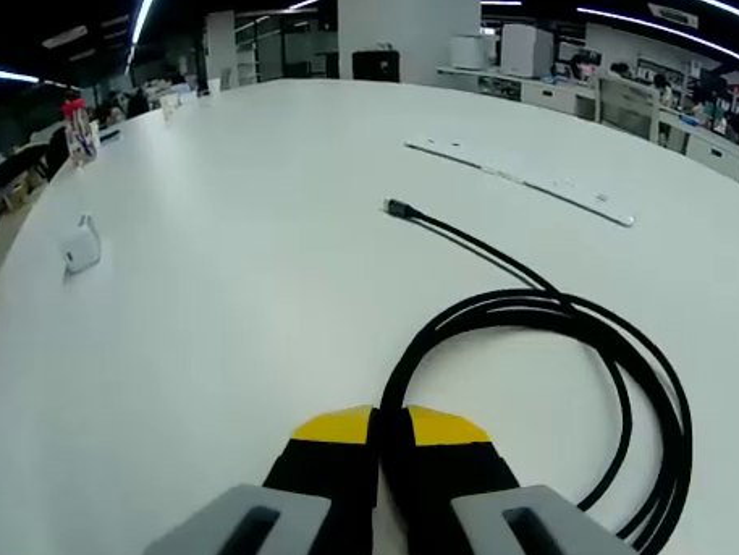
* **pixel x=228, y=259 or pixel x=518, y=44 nearer camera:** Pixel x=228, y=259
* **pixel x=363, y=170 distance from lens:** 363 mm
* **distance between pixel x=228, y=259 and pixel x=162, y=416:** 129 mm
* **pixel x=406, y=39 distance from lens:** 2414 mm
